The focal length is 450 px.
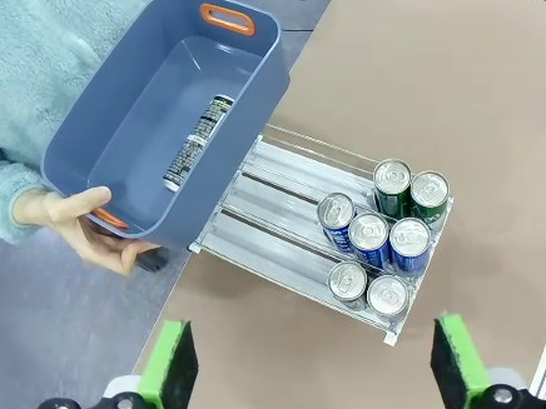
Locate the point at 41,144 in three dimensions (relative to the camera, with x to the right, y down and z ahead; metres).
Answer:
(-0.341, -0.084, 0.599)

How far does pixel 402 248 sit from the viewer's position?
21.35 inches

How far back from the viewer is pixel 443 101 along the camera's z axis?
75.1 cm

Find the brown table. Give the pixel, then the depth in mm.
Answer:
[476, 69], 756 mm

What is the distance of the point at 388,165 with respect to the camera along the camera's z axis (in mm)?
589

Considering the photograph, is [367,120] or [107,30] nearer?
[107,30]

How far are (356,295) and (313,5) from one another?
1.970 m

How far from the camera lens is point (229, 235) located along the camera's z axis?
0.767 metres

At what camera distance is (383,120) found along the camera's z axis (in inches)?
30.32

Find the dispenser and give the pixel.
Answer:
(287, 195)

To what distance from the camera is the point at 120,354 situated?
5.618 ft

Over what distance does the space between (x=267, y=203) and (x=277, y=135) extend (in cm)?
13.4

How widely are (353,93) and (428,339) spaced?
456mm

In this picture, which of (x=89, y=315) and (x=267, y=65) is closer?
(x=267, y=65)

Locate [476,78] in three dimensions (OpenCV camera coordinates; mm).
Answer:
(373, -233, 750)

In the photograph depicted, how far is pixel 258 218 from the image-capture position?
764mm

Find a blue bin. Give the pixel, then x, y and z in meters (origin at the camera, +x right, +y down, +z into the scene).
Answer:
(249, 89), at (-0.025, -0.119, 0.459)

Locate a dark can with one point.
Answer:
[194,141]

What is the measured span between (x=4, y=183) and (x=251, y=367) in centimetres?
45.5

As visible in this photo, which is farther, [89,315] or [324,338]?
[89,315]

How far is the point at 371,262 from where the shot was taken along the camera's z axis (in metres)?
0.616
